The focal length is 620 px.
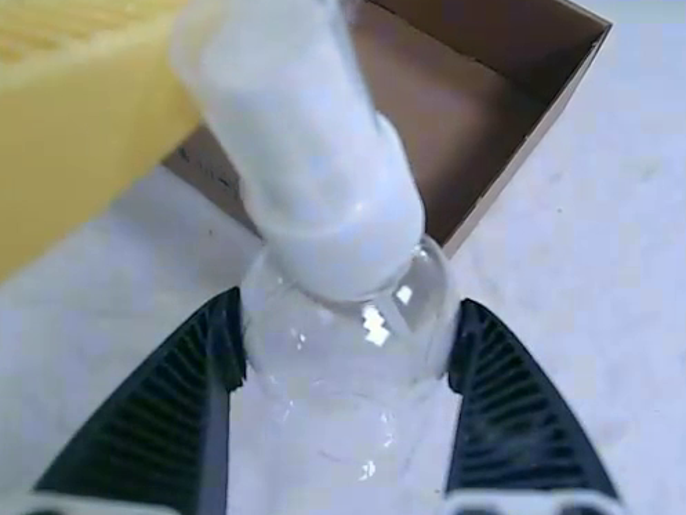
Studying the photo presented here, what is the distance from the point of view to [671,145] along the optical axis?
1.058 feet

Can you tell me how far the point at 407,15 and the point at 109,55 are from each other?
30.4 cm

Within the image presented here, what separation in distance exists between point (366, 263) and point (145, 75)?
47 millimetres

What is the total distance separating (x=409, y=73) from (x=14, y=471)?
0.827ft

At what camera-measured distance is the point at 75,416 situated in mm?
225

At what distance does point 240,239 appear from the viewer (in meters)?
0.269

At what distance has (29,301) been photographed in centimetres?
24.3

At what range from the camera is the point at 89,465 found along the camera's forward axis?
0.282 ft

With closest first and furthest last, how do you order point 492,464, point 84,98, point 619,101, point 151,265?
1. point 84,98
2. point 492,464
3. point 151,265
4. point 619,101

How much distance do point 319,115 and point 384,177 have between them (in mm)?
19

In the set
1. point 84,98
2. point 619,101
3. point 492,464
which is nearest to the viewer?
point 84,98

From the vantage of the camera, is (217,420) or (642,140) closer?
(217,420)

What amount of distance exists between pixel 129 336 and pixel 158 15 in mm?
190

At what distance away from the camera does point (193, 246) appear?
0.264 meters

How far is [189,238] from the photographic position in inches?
10.45

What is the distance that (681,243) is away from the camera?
0.292m

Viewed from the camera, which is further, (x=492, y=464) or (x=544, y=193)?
(x=544, y=193)

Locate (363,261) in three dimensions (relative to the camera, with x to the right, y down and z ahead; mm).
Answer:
(3, 1, 102)

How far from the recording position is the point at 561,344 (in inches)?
10.21

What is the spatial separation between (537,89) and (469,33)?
4.5cm

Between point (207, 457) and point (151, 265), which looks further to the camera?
point (151, 265)

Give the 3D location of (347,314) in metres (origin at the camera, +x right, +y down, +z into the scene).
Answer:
(0.001, 0.011, 0.122)

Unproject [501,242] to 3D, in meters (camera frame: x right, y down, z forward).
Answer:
(0.072, -0.007, 0.281)
